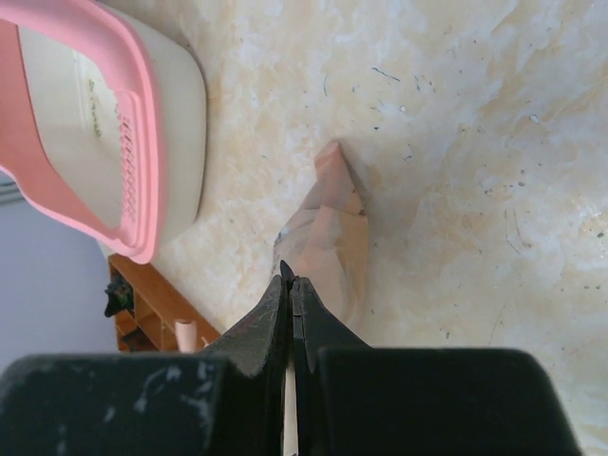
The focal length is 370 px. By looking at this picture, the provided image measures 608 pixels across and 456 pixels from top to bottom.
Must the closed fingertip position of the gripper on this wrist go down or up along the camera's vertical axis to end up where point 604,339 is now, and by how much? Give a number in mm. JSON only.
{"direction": "down", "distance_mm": 47}

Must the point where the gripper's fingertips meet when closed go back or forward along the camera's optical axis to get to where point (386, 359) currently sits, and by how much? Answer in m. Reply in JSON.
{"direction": "back", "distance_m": 0.115}

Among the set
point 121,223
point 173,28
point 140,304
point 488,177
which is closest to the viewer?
point 488,177

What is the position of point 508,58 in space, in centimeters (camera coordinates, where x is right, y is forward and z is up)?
(12.0, 21.5, 10.1)

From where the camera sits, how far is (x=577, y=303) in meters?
0.23

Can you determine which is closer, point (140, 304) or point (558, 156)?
point (558, 156)

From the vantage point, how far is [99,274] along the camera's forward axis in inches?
32.92

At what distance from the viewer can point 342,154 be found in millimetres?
313

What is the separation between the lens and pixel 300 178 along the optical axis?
353mm

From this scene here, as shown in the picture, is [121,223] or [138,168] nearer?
[138,168]

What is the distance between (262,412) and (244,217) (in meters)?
0.38

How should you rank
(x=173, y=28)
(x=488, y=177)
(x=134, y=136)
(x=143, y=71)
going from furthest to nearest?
1. (x=173, y=28)
2. (x=134, y=136)
3. (x=143, y=71)
4. (x=488, y=177)

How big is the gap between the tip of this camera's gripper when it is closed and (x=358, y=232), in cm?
15.0

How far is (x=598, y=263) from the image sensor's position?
0.22m

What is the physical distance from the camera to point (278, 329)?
0.304 feet

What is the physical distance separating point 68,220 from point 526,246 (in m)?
0.51

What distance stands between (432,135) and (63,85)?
585 millimetres

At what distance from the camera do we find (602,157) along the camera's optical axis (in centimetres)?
20.1

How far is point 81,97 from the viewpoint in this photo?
596 millimetres

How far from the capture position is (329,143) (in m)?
0.32

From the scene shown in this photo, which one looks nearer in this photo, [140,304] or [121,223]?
[121,223]

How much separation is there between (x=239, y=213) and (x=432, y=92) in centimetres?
25.5

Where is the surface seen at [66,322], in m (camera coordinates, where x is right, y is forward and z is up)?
(-0.489, 0.761, -0.189)

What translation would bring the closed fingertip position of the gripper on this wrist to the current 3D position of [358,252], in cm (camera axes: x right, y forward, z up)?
(4.6, 14.0, 0.4)

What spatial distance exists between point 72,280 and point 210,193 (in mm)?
538

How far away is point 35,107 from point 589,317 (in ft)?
2.36

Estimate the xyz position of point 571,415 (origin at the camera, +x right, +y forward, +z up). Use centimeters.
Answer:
(18.5, 25.4, -12.7)
